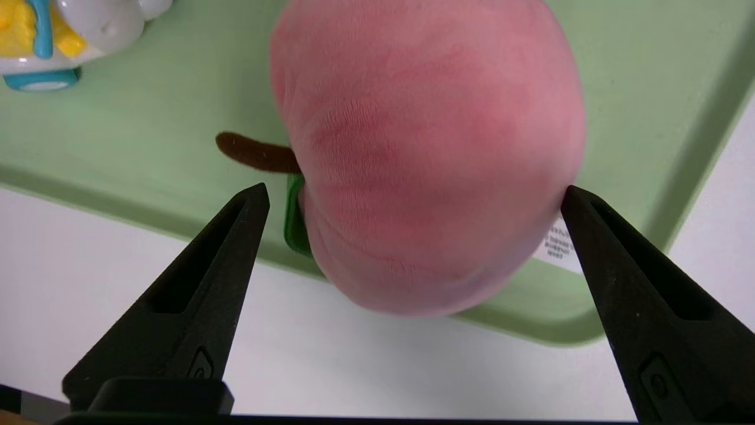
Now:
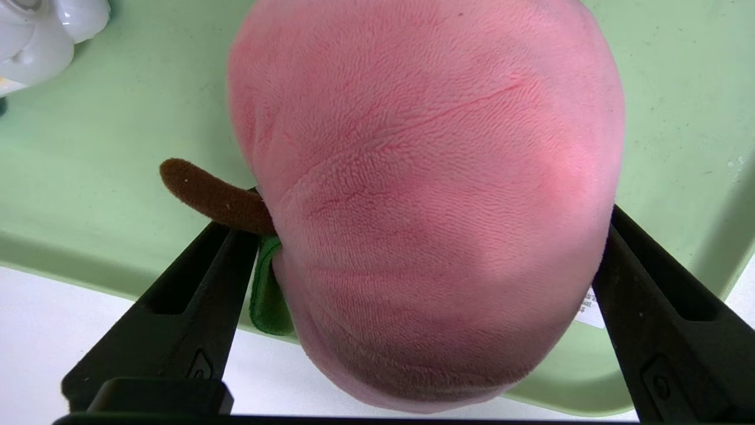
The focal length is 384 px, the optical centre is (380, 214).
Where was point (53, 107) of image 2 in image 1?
[117, 75]
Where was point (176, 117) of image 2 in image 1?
[219, 85]
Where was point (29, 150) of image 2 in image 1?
[95, 112]
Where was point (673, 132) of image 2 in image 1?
[630, 101]
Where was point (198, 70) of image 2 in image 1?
[240, 45]
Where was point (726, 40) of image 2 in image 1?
[669, 26]
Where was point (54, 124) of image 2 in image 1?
[117, 90]
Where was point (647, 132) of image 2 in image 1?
[608, 101]
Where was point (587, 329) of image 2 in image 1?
[563, 274]
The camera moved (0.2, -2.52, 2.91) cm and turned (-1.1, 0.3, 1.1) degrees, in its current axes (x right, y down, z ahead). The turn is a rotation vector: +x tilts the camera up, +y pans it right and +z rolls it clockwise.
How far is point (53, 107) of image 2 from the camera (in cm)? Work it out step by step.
In image 1: (117, 75)
Lens distortion: small
With the camera's turn undone = (117, 75) rotated by (1.1, -0.3, -1.1) degrees = (109, 71)
Parallax in x = 109 - 53 = 56 px
Pixels from centre = 109 - 380 = -271 px
Depth = (focal length * move right - pixels from centre * move ahead) / parallax = (384 * 0.2 - (-271) * 2.91) / 56 = (76.8 - (-788.61)) / 56 = 865.41 / 56 = 15.5 cm
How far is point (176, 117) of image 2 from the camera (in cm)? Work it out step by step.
In image 1: (219, 85)
Lens distortion: small
With the camera's turn undone = (219, 85) rotated by (1.1, -0.3, -1.1) degrees = (213, 80)
Parallax in x = 213 - 176 = 37 px
Pixels from centre = 213 - 380 = -167 px
Depth = (focal length * move right - pixels from centre * move ahead) / parallax = (384 * 0.2 - (-167) * 2.91) / 37 = (76.8 - (-485.97)) / 37 = 562.77 / 37 = 15.2 cm
